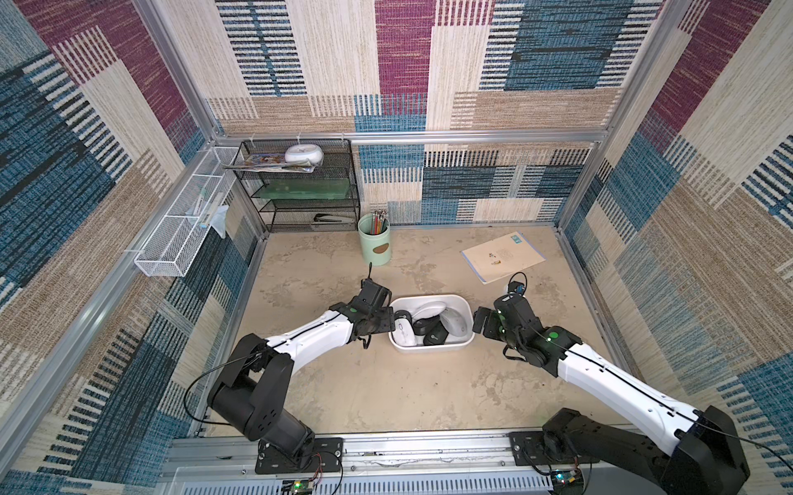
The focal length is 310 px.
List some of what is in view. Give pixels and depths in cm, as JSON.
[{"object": "black wire shelf rack", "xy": [302, 185], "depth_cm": 109.6}, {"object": "beige notebook", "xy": [492, 260], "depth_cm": 112.2}, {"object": "magazine on top shelf", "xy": [255, 161], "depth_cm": 92.9}, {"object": "green pen holder cup", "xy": [375, 231], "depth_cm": 103.3}, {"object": "white round device on shelf", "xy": [300, 154], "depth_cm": 91.2}, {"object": "black stapler on bottom shelf", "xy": [320, 218], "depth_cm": 111.7}]
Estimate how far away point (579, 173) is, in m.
1.094
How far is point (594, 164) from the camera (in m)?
1.033
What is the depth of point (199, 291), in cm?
88.6
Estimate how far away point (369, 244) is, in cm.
104.3
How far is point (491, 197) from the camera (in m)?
1.173
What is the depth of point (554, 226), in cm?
125.7
